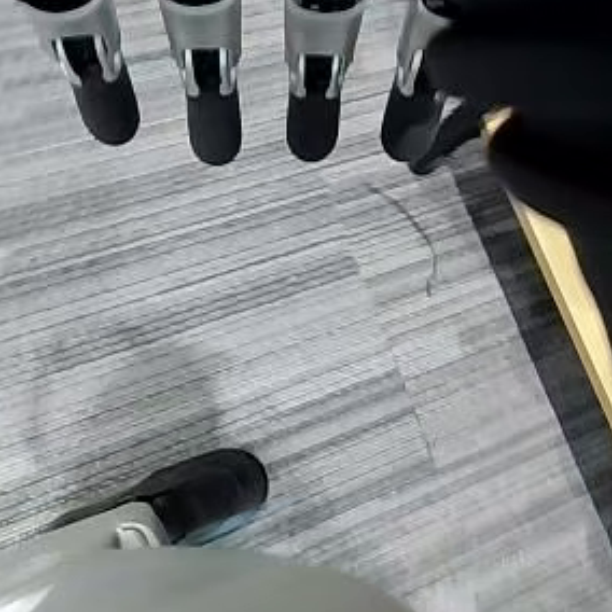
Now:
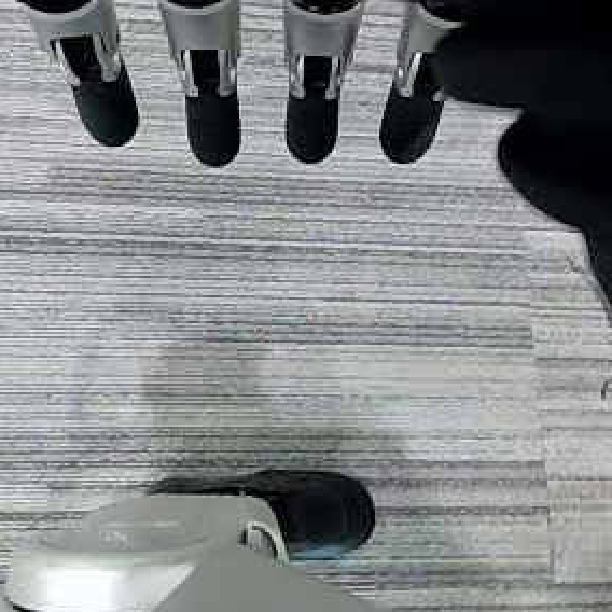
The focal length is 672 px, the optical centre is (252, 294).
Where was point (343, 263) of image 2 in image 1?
[168, 253]
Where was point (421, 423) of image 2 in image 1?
[284, 374]
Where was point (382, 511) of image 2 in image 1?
[272, 467]
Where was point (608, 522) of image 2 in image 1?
[464, 400]
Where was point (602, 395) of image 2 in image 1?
[428, 293]
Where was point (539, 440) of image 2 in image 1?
[389, 351]
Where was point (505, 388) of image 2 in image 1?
[345, 317]
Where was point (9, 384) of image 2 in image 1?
out of view
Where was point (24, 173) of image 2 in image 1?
out of view
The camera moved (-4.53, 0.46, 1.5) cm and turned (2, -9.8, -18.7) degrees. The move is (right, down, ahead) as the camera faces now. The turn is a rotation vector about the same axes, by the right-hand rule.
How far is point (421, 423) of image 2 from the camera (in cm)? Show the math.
Same point in image 1: (284, 374)
Lens distortion: small
Corrected for the turn = (284, 374) rotated by (-2, 9.8, 18.7) degrees = (367, 424)
Parallax in x = 367 − 421 = -54 px
Pixels from centre = 367 − 252 = 115 px
Depth = (focal length × move right − pixels from centre × move ahead) / parallax = (672 × (-4.53) − 115 × 1.5) / (-54) = (-3044.16 − 172.5) / (-54) = -3216.66 / (-54) = 59.6 cm
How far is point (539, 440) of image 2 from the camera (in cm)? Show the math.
Same point in image 1: (389, 351)
Lens distortion: small
Corrected for the turn = (389, 351) rotated by (-2, 9.8, 18.7) degrees = (482, 440)
Parallax in x = 482 − 539 = -57 px
Pixels from centre = 482 − 252 = 230 px
Depth = (focal length × move right − pixels from centre × move ahead) / parallax = (672 × (-4.53) − 230 × 1.5) / (-57) = (-3044.16 − 345) / (-57) = -3389.16 / (-57) = 59.5 cm
